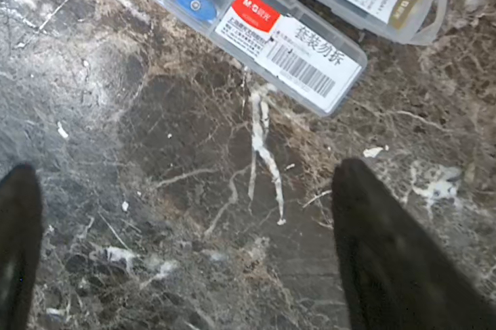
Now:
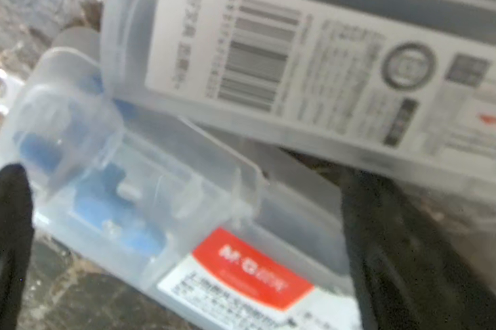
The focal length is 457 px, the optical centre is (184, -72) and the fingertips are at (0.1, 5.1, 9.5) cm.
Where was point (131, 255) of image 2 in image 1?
[204, 17]
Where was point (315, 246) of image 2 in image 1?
out of view
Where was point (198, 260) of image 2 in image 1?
[234, 9]
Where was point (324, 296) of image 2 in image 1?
[284, 19]
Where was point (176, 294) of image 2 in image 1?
[223, 33]
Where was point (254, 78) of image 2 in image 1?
out of view
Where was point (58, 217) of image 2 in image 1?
[173, 0]
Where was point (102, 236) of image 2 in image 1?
[192, 8]
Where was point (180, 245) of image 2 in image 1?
[227, 3]
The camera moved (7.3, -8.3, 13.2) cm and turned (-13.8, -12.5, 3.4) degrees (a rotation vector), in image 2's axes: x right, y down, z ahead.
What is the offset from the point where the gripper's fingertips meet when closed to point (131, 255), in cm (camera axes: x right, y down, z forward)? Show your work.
In image 1: (204, 17)
Lens distortion: small
Corrected for the turn = (204, 17) rotated by (13.8, 12.5, -3.4) degrees = (308, -98)
Parallax in y = -98 − 255 = -353 px
Pixels from centre = -98 − (-72) = -26 px
Depth = (focal length × move down − pixels from centre × move ahead) ÷ parallax = (457 × (-8.3) − (-26) × 13.2) ÷ (-353) = (-3793.1 − (-343.2)) ÷ (-353) = -3449.9 ÷ (-353) = 9.8 cm
Right of the camera ≈ -1.2 cm
Down from the camera ≈ 6.6 cm
Offset = (right, down, depth) − fingertips = (-1.2, 6.6, 9.8) − (0.1, 5.1, 9.5) = (-1.3, 1.5, 0.3) cm
Between the fingers? maybe
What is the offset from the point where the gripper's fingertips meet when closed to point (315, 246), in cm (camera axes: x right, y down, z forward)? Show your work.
In image 1: out of view, so can't triangulate
Depth by eye ≈ 8.9 cm
Right of the camera ≈ 2.5 cm
Down from the camera ≈ 5.8 cm
Offset = (right, down, depth) − fingertips = (2.5, 5.8, 8.9) − (0.1, 5.1, 9.5) = (2.4, 0.7, -0.6) cm
Between the fingers? maybe
